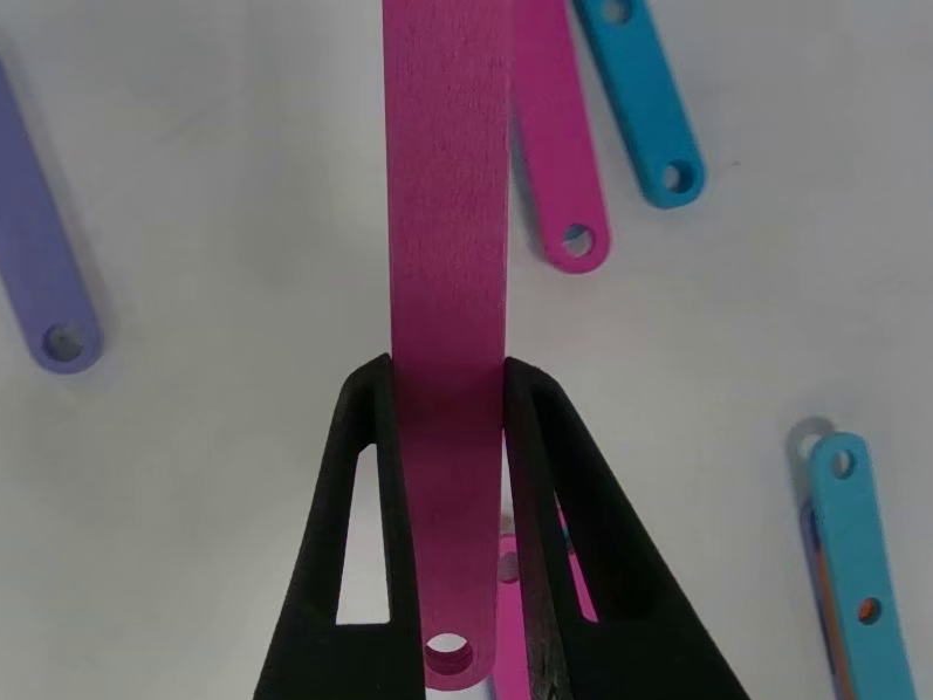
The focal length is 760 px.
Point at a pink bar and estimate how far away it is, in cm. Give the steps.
Pixel: (444, 235)
Opposite edges: (392, 344), (502, 344)
Size in the image = 502 - 392 = 110 px
Actual size ≈ 1.7 cm
Distance = focal length × actual size / size in the image = 760 × 1.7 / 110 = 11.7 cm
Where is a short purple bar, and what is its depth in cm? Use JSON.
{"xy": [6, 198], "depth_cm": 18.8}
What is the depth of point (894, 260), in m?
0.24
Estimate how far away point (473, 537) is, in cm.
13.1
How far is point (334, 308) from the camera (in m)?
0.21
